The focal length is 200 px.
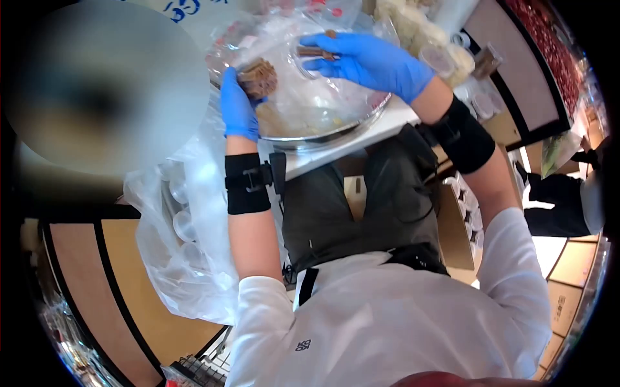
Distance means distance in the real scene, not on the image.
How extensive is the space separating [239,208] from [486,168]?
1.269ft

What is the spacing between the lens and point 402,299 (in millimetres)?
234

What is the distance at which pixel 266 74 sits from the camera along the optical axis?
28.0 centimetres

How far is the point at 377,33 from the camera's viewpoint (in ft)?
0.911

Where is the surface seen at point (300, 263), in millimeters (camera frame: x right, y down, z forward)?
(-34, 187, 496)

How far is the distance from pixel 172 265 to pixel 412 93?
0.472 m

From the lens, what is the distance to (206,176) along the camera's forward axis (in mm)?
328

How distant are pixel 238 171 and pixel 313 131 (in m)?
0.187

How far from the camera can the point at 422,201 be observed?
0.453 m

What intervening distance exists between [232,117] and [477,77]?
2.272ft

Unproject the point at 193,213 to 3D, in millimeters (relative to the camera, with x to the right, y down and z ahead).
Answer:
(-217, 40, 311)

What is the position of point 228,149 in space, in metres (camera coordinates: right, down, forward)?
(-0.135, -0.068, 0.289)

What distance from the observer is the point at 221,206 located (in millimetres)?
342

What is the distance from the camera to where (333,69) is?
9.45 inches

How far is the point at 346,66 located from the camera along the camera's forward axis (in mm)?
235

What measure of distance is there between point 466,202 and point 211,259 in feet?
2.297

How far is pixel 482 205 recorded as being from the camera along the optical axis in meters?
0.234
